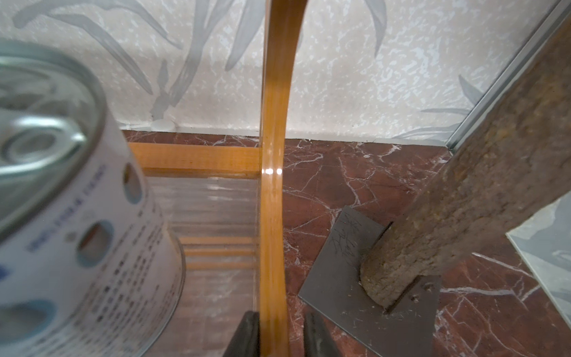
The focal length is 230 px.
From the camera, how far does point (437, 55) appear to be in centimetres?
38.9

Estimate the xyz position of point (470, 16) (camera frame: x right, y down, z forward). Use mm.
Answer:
(272, -220, 353)

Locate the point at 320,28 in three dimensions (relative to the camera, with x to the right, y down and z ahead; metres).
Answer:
(0.050, -0.204, 0.348)

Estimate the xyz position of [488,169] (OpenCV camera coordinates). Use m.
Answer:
(0.121, -0.004, 0.139)

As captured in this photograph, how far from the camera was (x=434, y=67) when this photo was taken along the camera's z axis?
40.2 cm

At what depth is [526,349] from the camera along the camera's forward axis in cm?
25.1

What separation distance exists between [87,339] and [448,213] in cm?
20.1

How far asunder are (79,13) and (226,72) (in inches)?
7.75

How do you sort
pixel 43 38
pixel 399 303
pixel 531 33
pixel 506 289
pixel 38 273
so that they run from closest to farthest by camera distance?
pixel 38 273, pixel 399 303, pixel 506 289, pixel 43 38, pixel 531 33

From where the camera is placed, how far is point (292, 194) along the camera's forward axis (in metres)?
0.345

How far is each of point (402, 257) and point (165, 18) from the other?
40.1cm

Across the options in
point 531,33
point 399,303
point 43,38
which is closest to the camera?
point 399,303

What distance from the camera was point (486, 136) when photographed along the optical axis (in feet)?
0.458

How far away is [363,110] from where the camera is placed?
1.477 feet

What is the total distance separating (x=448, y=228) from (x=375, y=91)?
316 mm

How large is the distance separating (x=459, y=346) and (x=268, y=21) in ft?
1.101

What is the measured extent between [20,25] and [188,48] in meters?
0.217

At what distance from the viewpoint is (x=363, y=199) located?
1.168 feet

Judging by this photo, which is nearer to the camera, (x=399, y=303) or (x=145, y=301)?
(x=145, y=301)

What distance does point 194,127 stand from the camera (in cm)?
43.7

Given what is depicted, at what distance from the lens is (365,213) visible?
1.111ft

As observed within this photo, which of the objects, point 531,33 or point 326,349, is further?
point 531,33

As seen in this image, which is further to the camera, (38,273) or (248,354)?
(248,354)
